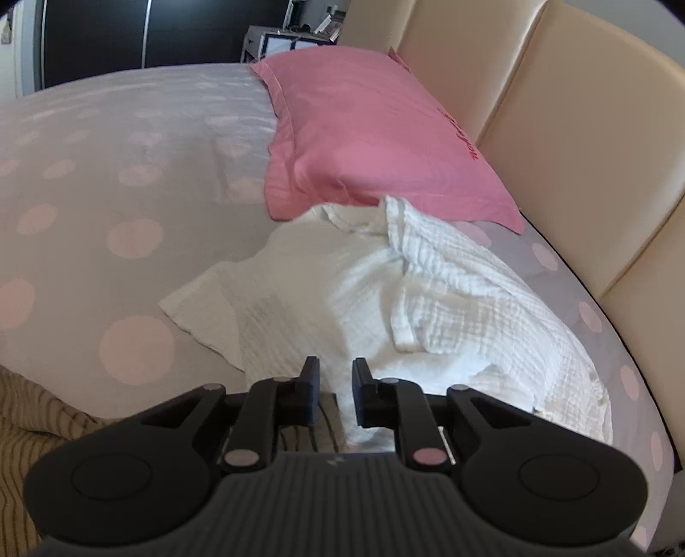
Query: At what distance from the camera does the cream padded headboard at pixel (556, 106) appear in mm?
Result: 475 mm.
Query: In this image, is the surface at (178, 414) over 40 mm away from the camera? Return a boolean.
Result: True
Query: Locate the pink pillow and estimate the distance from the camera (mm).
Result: (368, 137), 452 mm
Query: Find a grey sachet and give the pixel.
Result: I can't see the grey sachet here.
